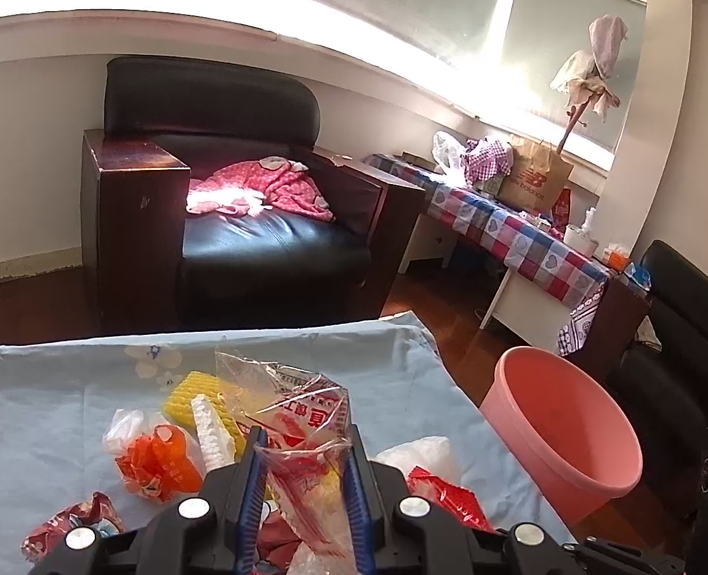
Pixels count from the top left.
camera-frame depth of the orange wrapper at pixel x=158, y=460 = 6.7 in.
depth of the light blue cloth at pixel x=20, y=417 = 7.4 in.
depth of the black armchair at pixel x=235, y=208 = 39.4 in.
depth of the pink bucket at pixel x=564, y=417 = 17.8 in.
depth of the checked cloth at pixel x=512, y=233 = 57.8 in.
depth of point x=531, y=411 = 18.7 in.
